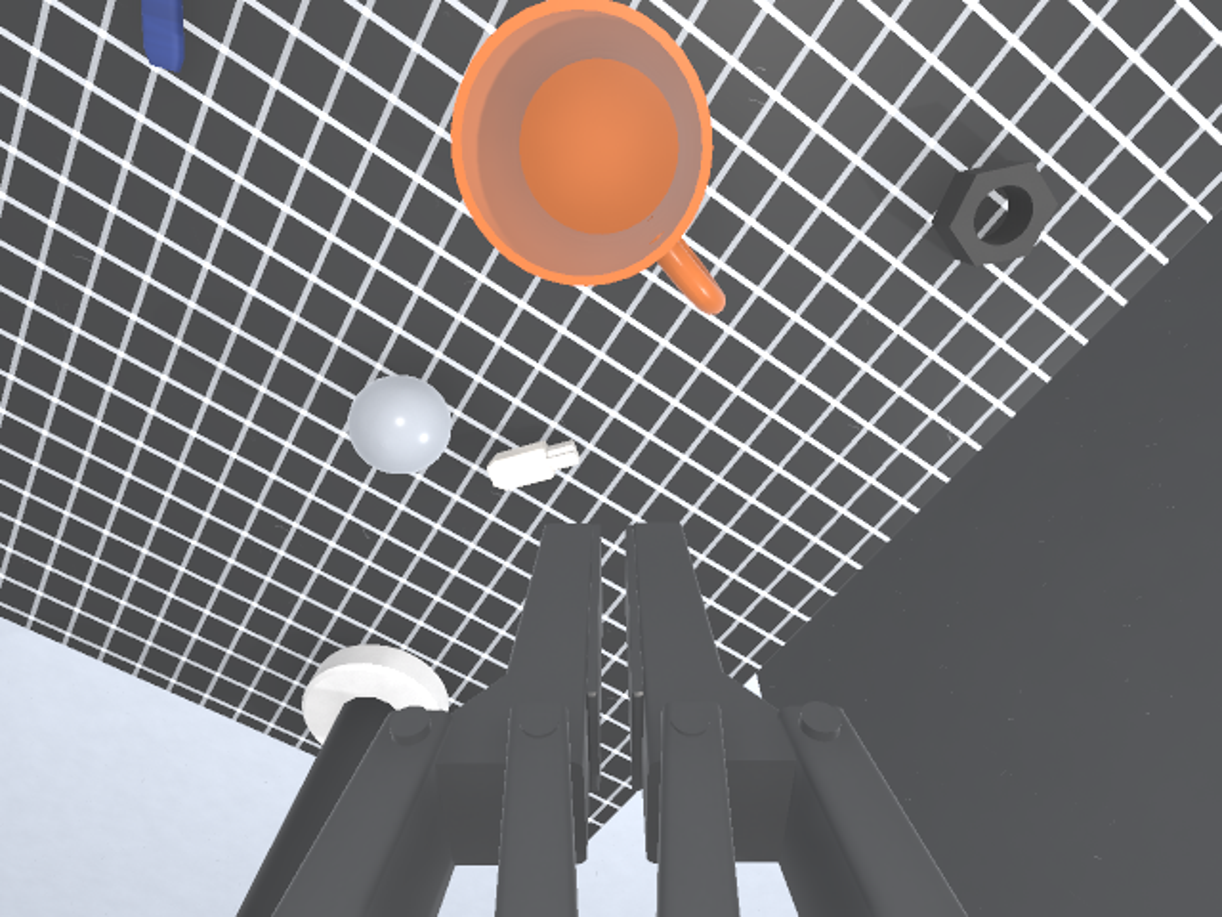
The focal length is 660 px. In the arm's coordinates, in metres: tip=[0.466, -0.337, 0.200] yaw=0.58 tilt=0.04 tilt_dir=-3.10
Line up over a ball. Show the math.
Ball: pixel (400, 425)
Going straight down, the gripper lands at: (625, 307)
Gap right in the picture ≈ -0.104 m
Gap up in the picture ≈ -0.043 m
Picture right, in the arm's axes = (cos(yaw), sin(yaw)) = (cos(0.58), sin(0.58)) = (0.836, 0.548)
Picture up, in the arm's axes = (-sin(yaw), cos(yaw)) = (-0.548, 0.836)
Move = gap right · picture right + gap up · picture up = -0.104 · (0.836, 0.548) + (-0.043) · (-0.548, 0.836) = (-0.063, -0.093) m
Target = tip + move = (0.466, -0.337) + (-0.063, -0.093) = (0.403, -0.430) m
Distance to move = √((-0.063)² + (-0.093)²) = 0.112 m
Lined up to begin with (within 0.02 m)? 0.112 ≥ 0.02, so no
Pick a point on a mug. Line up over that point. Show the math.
Mug: pixel (587, 148)
Going straight down, the gripper lands at: (625, 307)
Gap right in the picture ≈ -0.016 m
Gap up in the picture ≈ 0.071 m
Picture right, in the arm's axes = (cos(yaw), sin(yaw)) = (cos(0.58), sin(0.58)) = (0.836, 0.548)
Picture up, in the arm's axes = (-sin(yaw), cos(yaw)) = (-0.548, 0.836)
Move = gap right · picture right + gap up · picture up = -0.016 · (0.836, 0.548) + 0.071 · (-0.548, 0.836) = (-0.052, 0.051) m
Target = tip + move = (0.466, -0.337) + (-0.052, 0.051) = (0.414, -0.286) m
Distance to move = √((-0.052)² + 0.051²) = 0.073 m
Lined up to begin with (within 0.02 m)? 0.073 ≥ 0.02, so no
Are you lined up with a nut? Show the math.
Nut: pixel (1018, 218)
Going straight down, the gripper lands at: (625, 307)
Gap right in the picture ≈ 0.174 m
Gap up in the picture ≈ 0.040 m
Picture right, in the arm's axes = (cos(yaw), sin(yaw)) = (cos(0.58), sin(0.58)) = (0.836, 0.548)
Picture up, in the arm's axes = (-sin(yaw), cos(yaw)) = (-0.548, 0.836)
Move = gap right · picture right + gap up · picture up = 0.174 · (0.836, 0.548) + 0.040 · (-0.548, 0.836) = (0.124, 0.129) m
Target = tip + move = (0.466, -0.337) + (0.124, 0.129) = (0.590, -0.208) m
Distance to move = √(0.124² + 0.129²) = 0.179 m
Lined up (within 0.02 m)? 0.179 ≥ 0.02, so no
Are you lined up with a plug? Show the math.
Plug: pixel (531, 463)
Going straight down, the gripper lands at: (625, 307)
Gap right in the picture ≈ -0.049 m
Gap up in the picture ≈ -0.079 m
Picture right, in the arm's axes = (cos(yaw), sin(yaw)) = (cos(0.58), sin(0.58)) = (0.836, 0.548)
Picture up, in the arm's axes = (-sin(yaw), cos(yaw)) = (-0.548, 0.836)
Move = gap right · picture right + gap up · picture up = -0.049 · (0.836, 0.548) + (-0.079) · (-0.548, 0.836) = (0.002, -0.093) m
Target = tip + move = (0.466, -0.337) + (0.002, -0.093) = (0.468, -0.430) m
Distance to move = √(0.002² + (-0.093)²) = 0.093 m
Lined up (within 0.02 m)? 0.093 ≥ 0.02, so no
